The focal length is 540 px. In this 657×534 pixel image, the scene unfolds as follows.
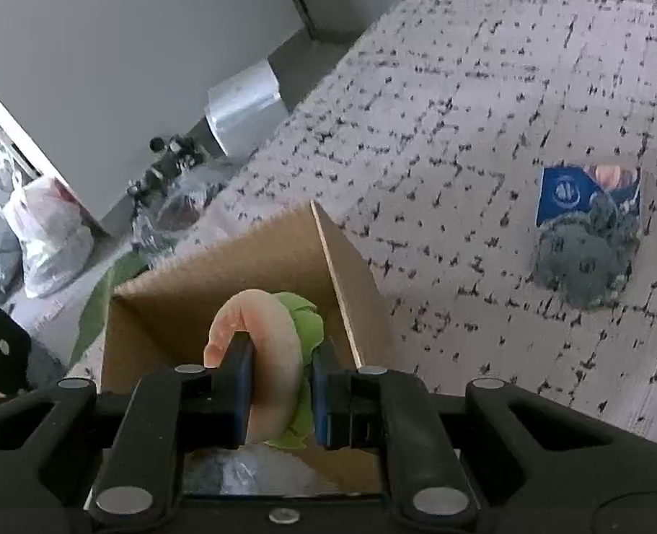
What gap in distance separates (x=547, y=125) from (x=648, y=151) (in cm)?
9.0

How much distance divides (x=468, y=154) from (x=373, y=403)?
0.35 m

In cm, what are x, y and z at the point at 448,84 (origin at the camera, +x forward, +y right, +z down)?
(46.9, 11.3, -16.6)

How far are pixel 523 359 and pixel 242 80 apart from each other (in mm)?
1262

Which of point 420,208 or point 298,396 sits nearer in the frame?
point 298,396

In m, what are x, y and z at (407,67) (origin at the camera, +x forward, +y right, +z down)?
(0.508, 0.081, -0.196)

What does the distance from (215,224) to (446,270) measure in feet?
0.72

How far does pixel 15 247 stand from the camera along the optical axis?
136.4cm

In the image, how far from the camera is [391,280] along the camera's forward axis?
371mm

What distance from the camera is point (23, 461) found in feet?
0.20

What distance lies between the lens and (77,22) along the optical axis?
1.11m

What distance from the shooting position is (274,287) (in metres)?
0.35

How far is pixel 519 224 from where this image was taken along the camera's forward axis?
0.36 metres

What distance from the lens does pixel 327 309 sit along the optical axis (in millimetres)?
364

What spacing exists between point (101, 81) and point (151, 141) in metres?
0.23

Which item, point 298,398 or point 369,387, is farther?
point 298,398

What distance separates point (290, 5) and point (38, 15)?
80.4 centimetres

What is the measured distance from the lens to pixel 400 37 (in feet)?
1.79

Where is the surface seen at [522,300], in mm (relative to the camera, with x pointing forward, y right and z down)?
(314, 118, 22)

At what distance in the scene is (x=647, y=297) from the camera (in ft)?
0.90

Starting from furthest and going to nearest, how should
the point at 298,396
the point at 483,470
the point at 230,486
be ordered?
the point at 230,486, the point at 298,396, the point at 483,470

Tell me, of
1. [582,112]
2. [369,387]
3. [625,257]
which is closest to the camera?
[369,387]

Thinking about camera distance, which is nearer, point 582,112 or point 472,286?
point 472,286
